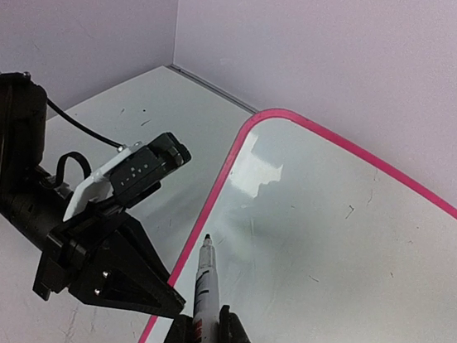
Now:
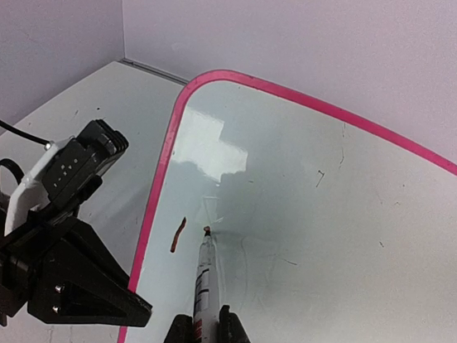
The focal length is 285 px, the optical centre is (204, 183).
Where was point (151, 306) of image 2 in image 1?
[184, 301]
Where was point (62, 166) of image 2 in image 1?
[132, 169]
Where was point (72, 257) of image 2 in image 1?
[123, 248]
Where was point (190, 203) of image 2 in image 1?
[237, 217]
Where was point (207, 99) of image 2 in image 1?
[266, 131]
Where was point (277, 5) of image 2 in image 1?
[327, 36]
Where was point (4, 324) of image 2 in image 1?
[46, 298]
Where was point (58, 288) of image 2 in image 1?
[105, 274]
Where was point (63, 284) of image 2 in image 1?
[110, 271]
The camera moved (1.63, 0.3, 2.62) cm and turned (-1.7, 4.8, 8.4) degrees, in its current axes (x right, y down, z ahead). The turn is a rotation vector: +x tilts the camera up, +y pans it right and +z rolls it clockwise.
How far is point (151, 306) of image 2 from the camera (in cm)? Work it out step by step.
Match in image 1: (184, 301)
Lens distortion: too large to triangulate
Depth by eye ~ 17.8 cm
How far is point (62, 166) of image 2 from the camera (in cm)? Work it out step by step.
Match in image 1: (132, 169)
Lens distortion: too large to triangulate
Depth by eye ~ 14.1 cm
